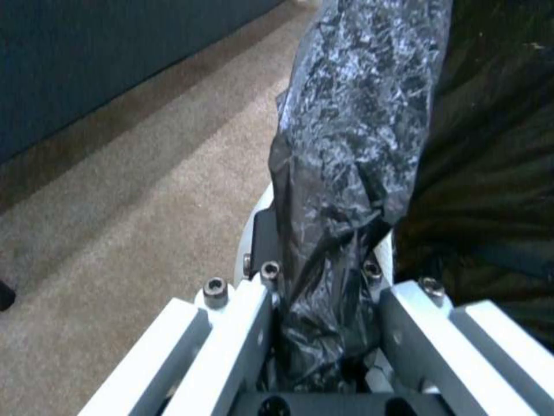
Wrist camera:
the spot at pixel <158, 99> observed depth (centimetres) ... 64.4
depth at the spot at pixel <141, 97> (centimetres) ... 63.5
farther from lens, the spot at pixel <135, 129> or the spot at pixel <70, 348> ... spot at pixel <135, 129>
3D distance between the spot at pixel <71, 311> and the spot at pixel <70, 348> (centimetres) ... 4.1
